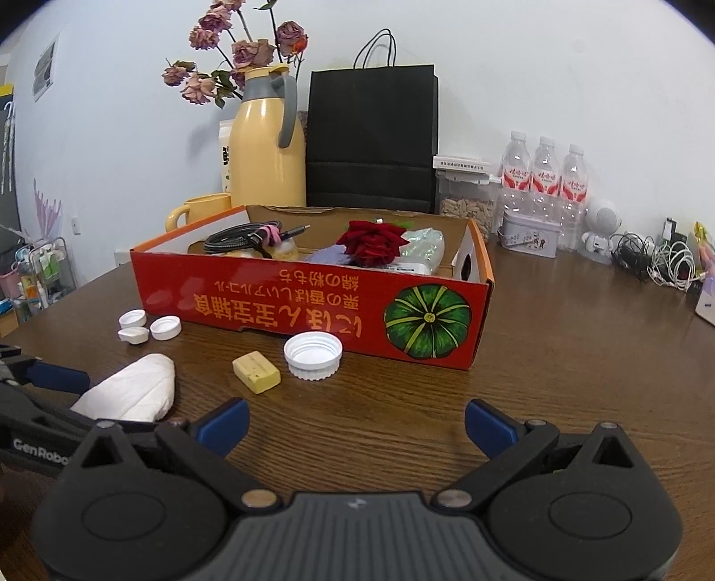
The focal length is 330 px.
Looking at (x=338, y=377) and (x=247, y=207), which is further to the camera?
(x=247, y=207)

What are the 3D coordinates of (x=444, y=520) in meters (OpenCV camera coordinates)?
(0.015, 0.035, 0.050)

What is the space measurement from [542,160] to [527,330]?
457 millimetres

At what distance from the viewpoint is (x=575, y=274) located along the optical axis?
1.470 feet

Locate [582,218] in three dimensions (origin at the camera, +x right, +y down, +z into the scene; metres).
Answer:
(0.451, -0.210, 0.533)

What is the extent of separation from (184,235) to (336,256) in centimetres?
18.9

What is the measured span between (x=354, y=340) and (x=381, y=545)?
200 mm

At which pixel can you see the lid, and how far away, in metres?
[312, 356], 0.221 metres

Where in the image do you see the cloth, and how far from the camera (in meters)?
(130,391), 0.181 meters

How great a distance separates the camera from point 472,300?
20.4 centimetres

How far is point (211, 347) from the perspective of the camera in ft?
0.832

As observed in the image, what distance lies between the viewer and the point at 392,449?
0.566 ft

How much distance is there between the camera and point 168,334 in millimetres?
259

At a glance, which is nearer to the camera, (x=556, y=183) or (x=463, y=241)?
(x=463, y=241)

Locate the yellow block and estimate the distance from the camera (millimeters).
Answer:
[255, 372], 210 millimeters

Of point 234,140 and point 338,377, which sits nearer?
point 338,377

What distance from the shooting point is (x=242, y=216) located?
1.458ft

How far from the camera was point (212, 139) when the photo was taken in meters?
0.746

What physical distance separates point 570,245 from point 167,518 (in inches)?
28.46

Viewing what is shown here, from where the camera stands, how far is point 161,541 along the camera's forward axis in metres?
0.038
